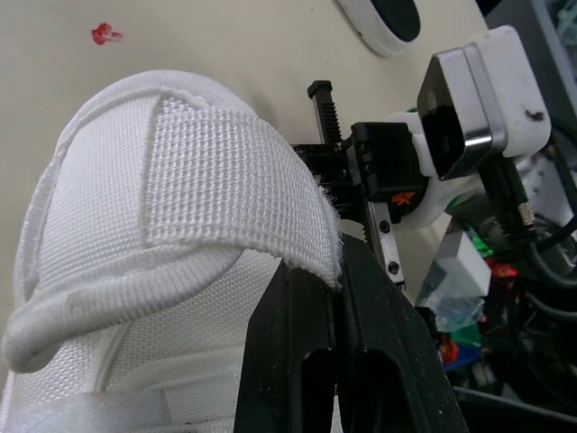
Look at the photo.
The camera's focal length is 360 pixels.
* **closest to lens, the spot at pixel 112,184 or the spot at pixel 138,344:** the spot at pixel 112,184
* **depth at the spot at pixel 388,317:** 6.4cm
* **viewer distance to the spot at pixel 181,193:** 6.2cm
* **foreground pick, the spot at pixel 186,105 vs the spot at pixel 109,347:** the spot at pixel 186,105
